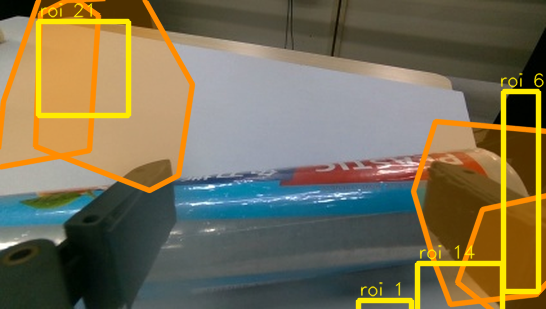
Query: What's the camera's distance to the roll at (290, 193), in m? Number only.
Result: 0.133
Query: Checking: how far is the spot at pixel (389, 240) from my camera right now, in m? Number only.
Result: 0.137
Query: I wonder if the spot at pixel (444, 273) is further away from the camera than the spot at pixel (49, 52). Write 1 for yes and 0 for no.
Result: 0
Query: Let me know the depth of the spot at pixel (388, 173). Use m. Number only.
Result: 0.139
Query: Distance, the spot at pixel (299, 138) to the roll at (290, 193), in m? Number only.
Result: 0.126
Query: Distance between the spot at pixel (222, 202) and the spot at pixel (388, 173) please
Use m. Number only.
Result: 0.082
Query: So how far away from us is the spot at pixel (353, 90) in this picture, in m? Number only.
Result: 0.320
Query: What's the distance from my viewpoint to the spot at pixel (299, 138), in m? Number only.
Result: 0.254
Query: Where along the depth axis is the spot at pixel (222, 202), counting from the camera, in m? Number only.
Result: 0.119
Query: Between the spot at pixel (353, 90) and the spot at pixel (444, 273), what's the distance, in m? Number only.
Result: 0.214
